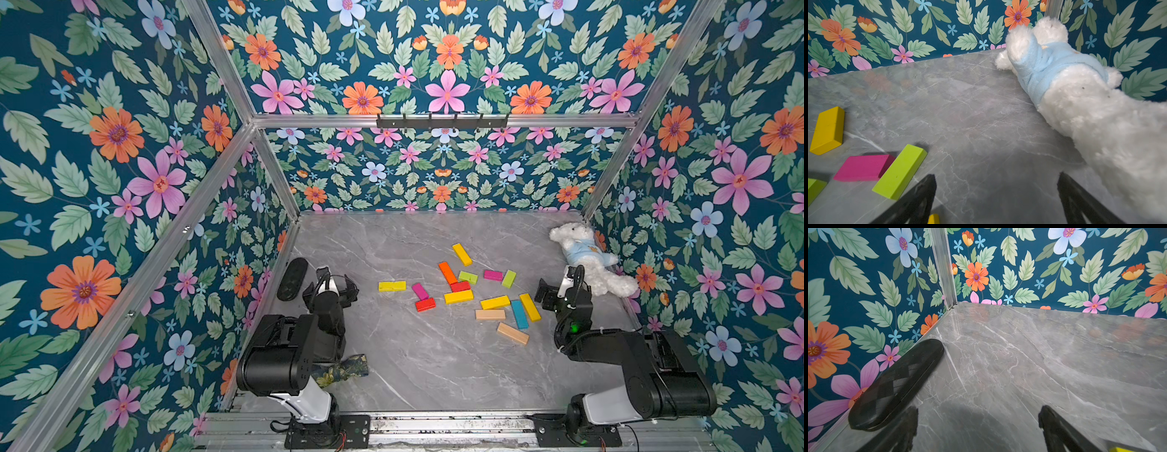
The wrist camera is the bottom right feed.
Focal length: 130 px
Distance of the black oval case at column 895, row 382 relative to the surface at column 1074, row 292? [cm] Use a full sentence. Going straight from the surface at column 1074, row 292 to the black oval case at column 895, row 382 covers 47.6 centimeters.
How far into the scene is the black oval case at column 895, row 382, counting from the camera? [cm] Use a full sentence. The depth at the black oval case at column 895, row 382 is 18.1 centimeters.
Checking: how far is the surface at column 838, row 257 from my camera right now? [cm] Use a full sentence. The distance from the camera to the surface at column 838, row 257 is 19.4 centimeters.
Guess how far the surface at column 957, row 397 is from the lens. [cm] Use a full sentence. The depth at the surface at column 957, row 397 is 20.0 centimeters.
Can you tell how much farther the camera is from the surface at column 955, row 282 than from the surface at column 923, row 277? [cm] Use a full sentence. The extra depth of the surface at column 955, row 282 over the surface at column 923, row 277 is 11.6 centimeters.
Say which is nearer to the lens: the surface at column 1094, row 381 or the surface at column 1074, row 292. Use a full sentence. Checking the surface at column 1094, row 381 against the surface at column 1074, row 292, the one with less depth is the surface at column 1094, row 381.
